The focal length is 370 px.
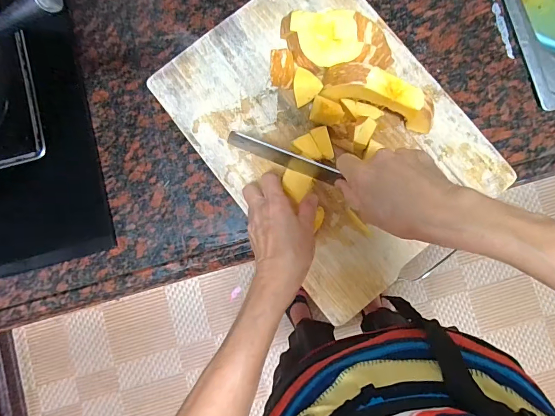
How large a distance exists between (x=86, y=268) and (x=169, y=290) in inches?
32.09

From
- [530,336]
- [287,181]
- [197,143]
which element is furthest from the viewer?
[530,336]

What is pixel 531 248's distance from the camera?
9.54 inches

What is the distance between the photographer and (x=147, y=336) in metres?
1.275

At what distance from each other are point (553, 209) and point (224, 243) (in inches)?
49.43

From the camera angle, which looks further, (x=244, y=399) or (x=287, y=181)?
(x=287, y=181)

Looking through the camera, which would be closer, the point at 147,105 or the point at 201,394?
the point at 201,394

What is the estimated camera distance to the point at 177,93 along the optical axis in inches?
18.28

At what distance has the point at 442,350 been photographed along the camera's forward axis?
1.088ft

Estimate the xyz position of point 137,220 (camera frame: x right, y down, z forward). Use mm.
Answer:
(-179, 15, 482)

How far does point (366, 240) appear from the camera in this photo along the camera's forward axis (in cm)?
43.9

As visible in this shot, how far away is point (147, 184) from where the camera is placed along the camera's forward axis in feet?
1.589

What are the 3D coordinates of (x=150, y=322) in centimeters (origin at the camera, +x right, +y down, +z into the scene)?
(-42.6, 38.5, 127.6)

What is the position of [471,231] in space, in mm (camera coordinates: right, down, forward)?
(142, 17, 260)

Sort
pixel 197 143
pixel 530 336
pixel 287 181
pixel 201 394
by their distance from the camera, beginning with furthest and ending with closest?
1. pixel 530 336
2. pixel 197 143
3. pixel 287 181
4. pixel 201 394

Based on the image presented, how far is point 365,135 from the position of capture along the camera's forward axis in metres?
0.418

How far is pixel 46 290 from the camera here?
18.97 inches

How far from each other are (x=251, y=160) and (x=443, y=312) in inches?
40.72

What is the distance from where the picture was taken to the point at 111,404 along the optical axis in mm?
1278

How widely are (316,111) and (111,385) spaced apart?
1.274 metres

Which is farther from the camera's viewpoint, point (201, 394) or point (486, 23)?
point (486, 23)

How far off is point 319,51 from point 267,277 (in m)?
0.274

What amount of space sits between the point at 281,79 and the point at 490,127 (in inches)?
10.94
